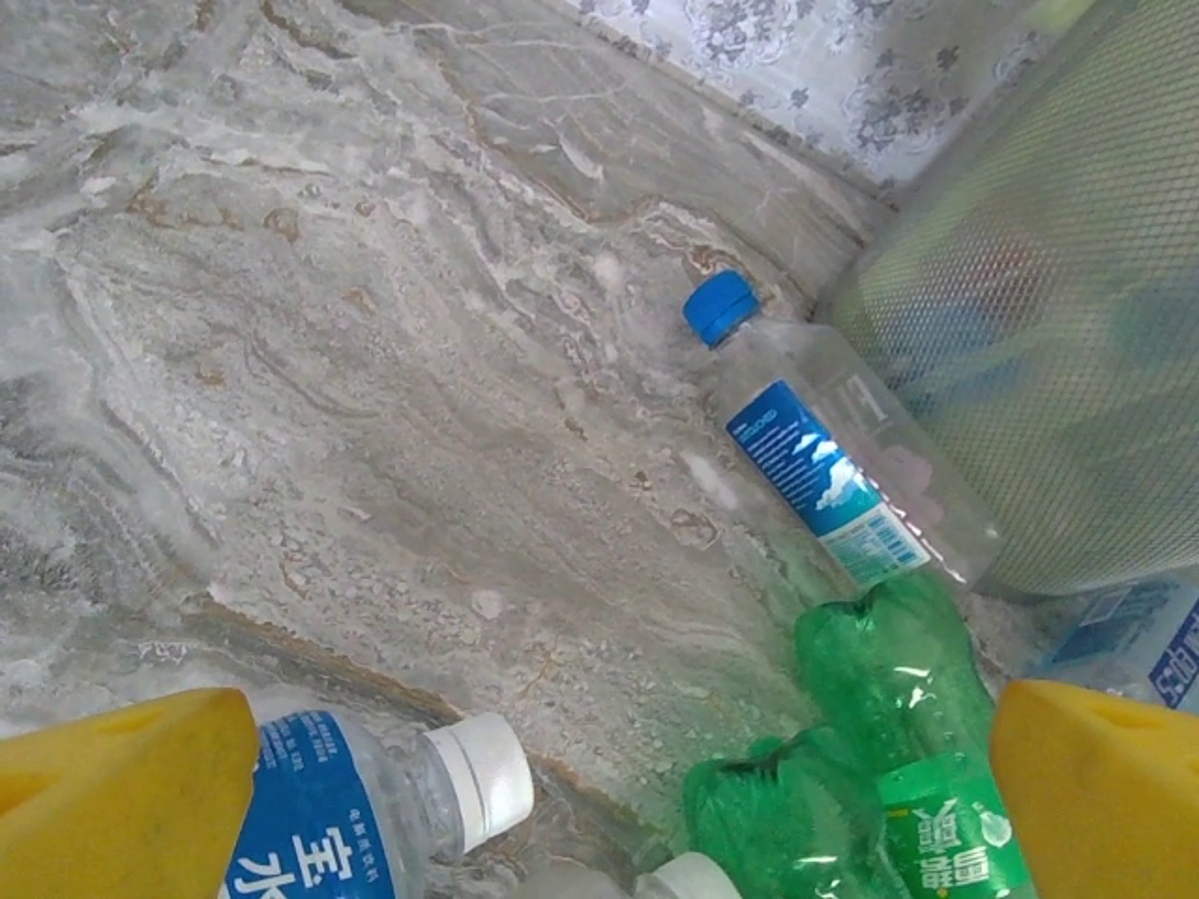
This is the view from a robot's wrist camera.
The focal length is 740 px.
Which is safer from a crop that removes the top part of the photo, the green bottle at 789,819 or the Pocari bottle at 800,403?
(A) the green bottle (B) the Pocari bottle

(A) the green bottle

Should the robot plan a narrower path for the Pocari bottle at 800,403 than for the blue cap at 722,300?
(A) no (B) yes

(A) no

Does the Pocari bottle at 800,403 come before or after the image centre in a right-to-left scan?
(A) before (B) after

(A) before

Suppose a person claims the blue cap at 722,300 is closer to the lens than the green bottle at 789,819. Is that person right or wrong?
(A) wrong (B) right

(A) wrong

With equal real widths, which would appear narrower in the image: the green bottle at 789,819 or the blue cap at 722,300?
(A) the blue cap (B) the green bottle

(A) the blue cap

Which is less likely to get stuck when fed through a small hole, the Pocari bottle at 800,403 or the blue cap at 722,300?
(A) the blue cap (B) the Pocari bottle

(A) the blue cap

